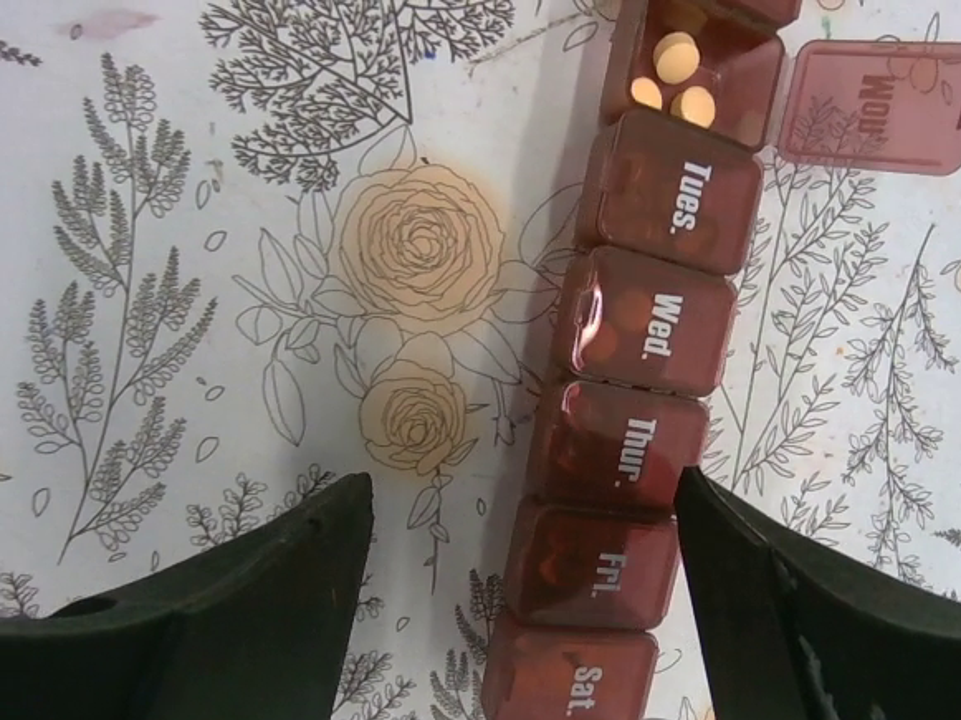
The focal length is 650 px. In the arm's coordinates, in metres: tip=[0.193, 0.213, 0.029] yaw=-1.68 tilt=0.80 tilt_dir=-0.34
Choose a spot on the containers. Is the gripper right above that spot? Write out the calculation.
Containers: pixel (637, 444)
Spot straight below the gripper: (523, 488)
Offset right in the image ~ 0.024 m
Offset up in the image ~ 0.011 m
Image right, in the arm's axes = (cos(yaw), sin(yaw)) = (cos(-1.68), sin(-1.68)) = (-0.109, -0.994)
Image up, in the arm's axes = (-sin(yaw), cos(yaw)) = (0.994, -0.109)
Move = offset right * image right + offset up * image up = 0.024 * (-0.109, -0.994) + 0.011 * (0.994, -0.109) = (0.008, -0.025) m
Goal = tip + move = (0.193, 0.213) + (0.008, -0.025) = (0.201, 0.188) m
Distance to move = sqrt(0.008**2 + (-0.025)**2) = 0.026 m
Lined up (within 0.02 m)? 0.026 >= 0.02, so no
